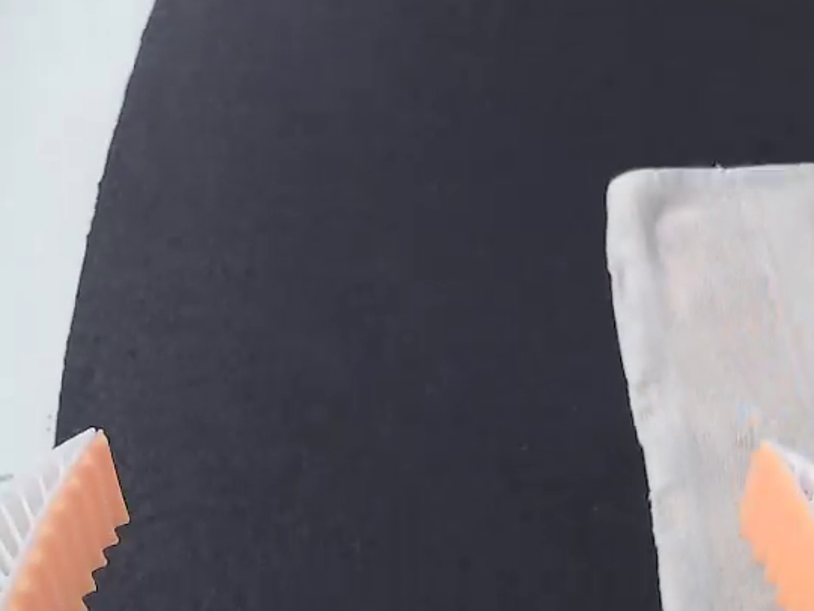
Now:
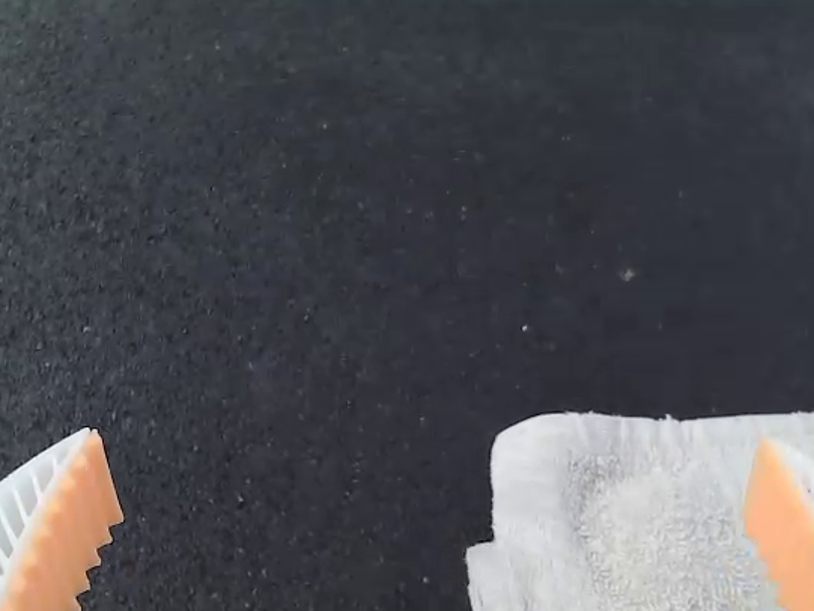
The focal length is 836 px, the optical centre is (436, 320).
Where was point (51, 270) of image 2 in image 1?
[320, 582]
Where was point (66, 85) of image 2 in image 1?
[302, 426]
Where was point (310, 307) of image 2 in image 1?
[525, 595]
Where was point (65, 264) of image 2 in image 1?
[330, 577]
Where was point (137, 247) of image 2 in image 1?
[387, 561]
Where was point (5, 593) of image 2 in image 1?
on the gripper
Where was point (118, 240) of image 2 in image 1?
[370, 557]
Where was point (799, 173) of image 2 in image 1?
out of view
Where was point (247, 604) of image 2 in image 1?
out of view
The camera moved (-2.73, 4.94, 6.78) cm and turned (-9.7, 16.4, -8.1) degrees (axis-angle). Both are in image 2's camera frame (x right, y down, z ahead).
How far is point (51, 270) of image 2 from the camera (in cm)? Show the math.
In image 1: (320, 582)
Lens distortion: too large to triangulate
Depth by eye ≈ 21.0 cm
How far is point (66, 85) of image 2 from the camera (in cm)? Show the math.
In image 1: (302, 426)
Lens distortion: too large to triangulate
Depth by eye ≈ 23.2 cm
